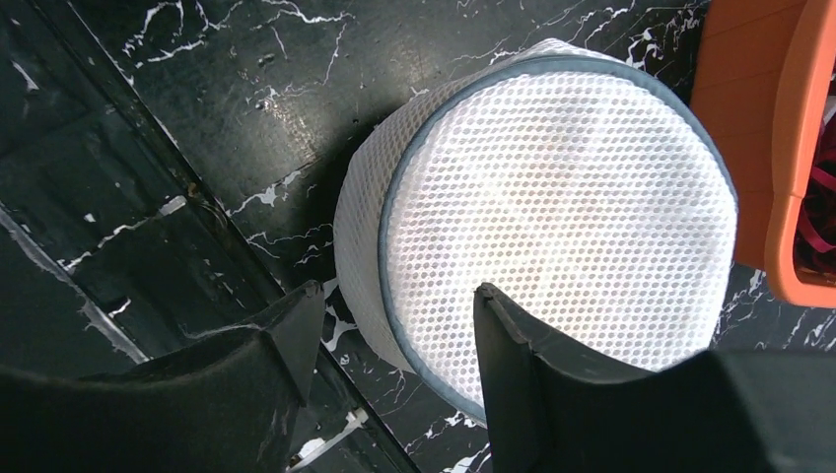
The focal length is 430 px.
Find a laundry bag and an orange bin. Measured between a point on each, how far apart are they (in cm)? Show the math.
Laundry bag: pixel (538, 184), depth ~ 18.3 cm
Orange bin: pixel (767, 46), depth ~ 30.1 cm
Offset across the image ~ 22.7 cm
Depth offset = 30.1 - 18.3 = 11.8 cm
Straight-line distance = sqrt(offset across the image**2 + depth offset**2) = sqrt(22.7**2 + 11.8**2) = 25.6 cm
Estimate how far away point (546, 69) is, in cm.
16.6
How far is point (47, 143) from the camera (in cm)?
18.9
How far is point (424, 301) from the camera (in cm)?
17.8
